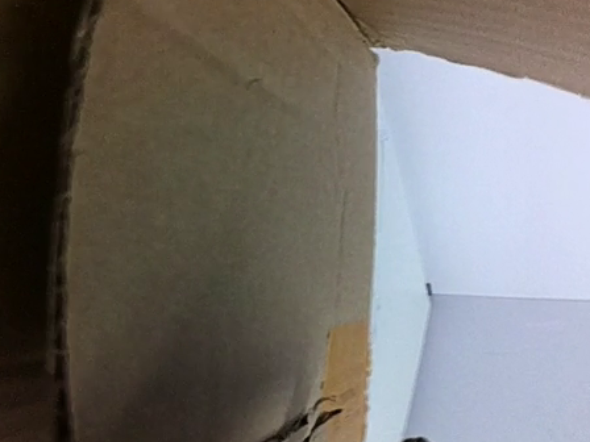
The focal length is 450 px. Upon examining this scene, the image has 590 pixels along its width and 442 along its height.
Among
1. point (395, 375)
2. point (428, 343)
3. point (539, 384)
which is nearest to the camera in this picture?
point (395, 375)

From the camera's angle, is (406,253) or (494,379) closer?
(406,253)

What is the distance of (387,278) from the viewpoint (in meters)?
0.463

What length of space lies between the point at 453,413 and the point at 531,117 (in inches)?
16.76

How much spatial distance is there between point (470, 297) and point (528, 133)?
355 millimetres

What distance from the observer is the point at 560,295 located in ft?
2.090

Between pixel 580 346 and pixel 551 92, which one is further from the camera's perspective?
pixel 580 346

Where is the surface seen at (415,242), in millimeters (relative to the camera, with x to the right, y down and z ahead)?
(165, 29, 604)

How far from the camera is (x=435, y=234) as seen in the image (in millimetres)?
622

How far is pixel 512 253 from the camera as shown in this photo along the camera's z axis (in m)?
0.602

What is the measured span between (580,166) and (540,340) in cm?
30.6

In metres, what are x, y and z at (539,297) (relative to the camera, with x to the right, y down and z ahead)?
(0.400, 0.123, 0.661)

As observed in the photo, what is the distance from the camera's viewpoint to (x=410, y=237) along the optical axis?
0.570 m

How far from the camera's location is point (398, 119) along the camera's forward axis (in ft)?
1.600

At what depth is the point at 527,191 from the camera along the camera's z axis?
507 mm

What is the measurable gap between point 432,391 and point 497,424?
11.3 centimetres

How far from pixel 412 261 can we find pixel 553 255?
218 mm

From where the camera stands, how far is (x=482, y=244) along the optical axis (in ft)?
1.990

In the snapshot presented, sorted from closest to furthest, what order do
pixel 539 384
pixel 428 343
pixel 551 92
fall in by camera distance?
pixel 551 92, pixel 539 384, pixel 428 343

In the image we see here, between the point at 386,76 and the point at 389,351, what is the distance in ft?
0.969

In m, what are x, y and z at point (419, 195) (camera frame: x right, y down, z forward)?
(0.161, -0.034, 0.572)

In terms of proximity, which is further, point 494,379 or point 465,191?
point 494,379

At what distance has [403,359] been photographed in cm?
55.0
